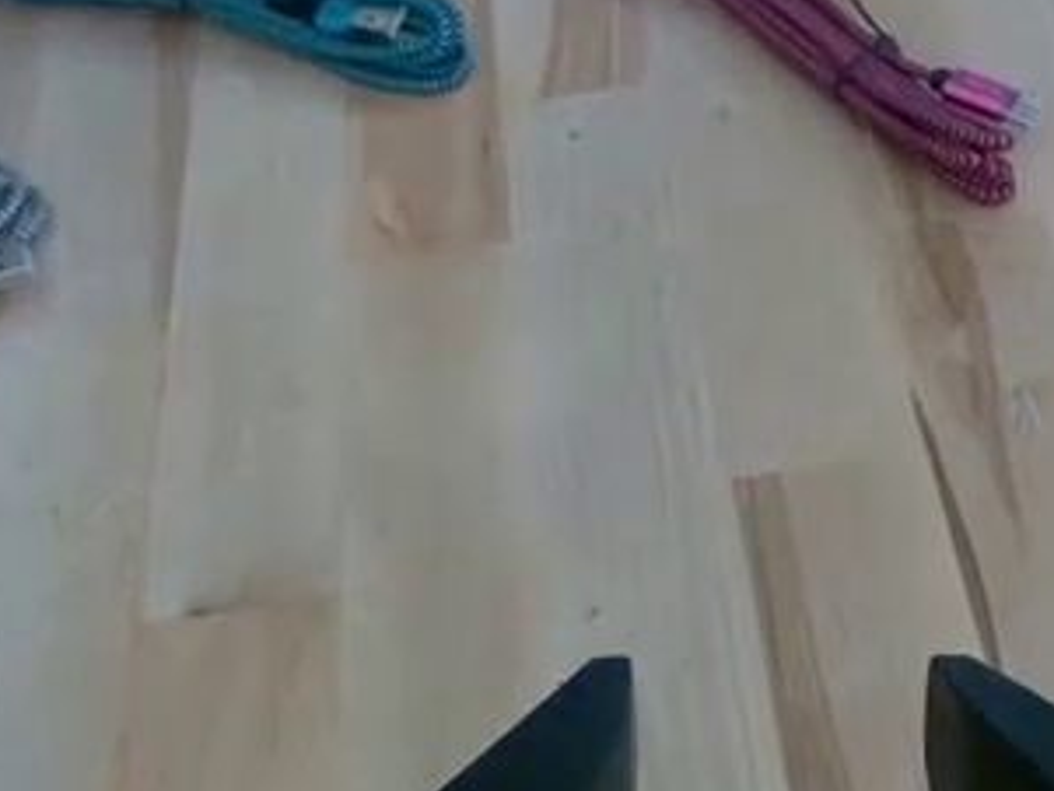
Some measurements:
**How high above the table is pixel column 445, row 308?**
It's 0.0 cm up.

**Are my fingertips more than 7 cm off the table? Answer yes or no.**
yes

